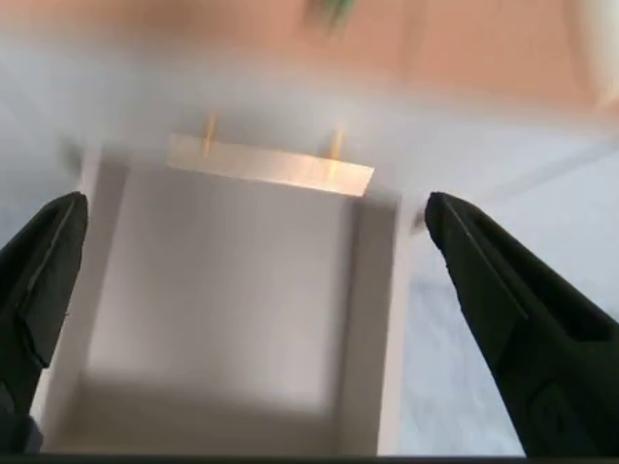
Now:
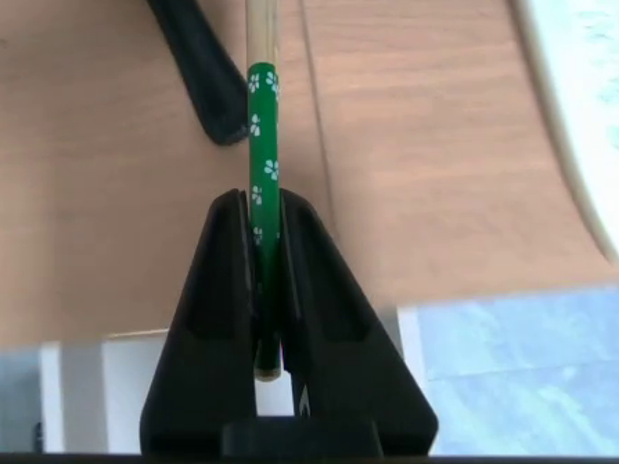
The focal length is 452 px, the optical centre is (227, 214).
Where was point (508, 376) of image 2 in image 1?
[465, 401]
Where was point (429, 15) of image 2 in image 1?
out of view
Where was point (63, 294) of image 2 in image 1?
[197, 28]
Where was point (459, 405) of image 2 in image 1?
[412, 416]
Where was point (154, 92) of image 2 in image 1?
out of view
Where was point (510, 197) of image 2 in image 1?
[544, 54]
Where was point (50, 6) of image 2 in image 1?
out of view
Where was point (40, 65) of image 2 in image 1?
out of view
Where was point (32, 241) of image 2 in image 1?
out of view
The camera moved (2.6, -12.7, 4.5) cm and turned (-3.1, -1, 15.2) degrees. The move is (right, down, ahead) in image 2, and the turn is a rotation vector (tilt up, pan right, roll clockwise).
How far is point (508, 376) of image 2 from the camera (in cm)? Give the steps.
Match in image 1: (465, 401)
Lens distortion: small
With the camera's turn undone = (465, 401) rotated by (3.1, 1, -15.2) degrees = (508, 306)
Parallax in y = 306 - 376 = -70 px
Pixels from centre = 306 - 214 = 92 px
Depth = (focal length * move down - pixels from centre * move ahead) / parallax = (452 * (-12.7) - 92 * 4.5) / (-70) = (-5740.4 - 414) / (-70) = -6154.4 / (-70) = 87.9 cm
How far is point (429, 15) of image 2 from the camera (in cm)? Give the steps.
Match in image 1: out of view, so can't triangulate
Depth by eye ≈ 18.2 cm
